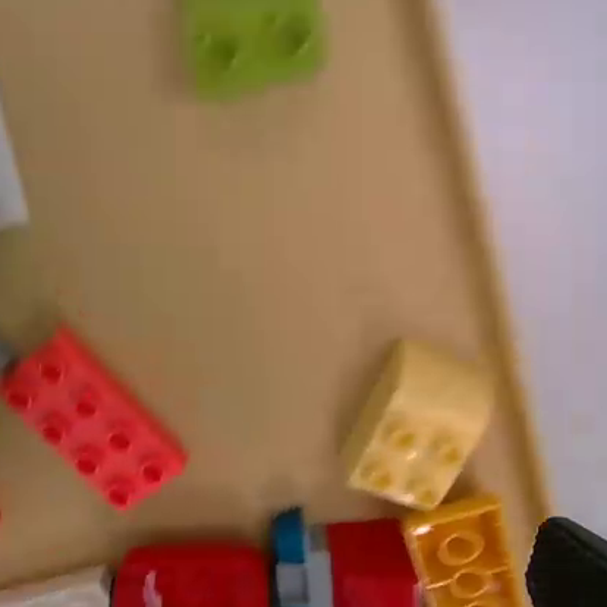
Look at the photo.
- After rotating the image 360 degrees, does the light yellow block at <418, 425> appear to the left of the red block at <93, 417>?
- No
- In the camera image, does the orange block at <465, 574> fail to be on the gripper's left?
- Yes
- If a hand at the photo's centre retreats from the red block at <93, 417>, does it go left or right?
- Right
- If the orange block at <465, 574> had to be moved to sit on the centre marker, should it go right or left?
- Left
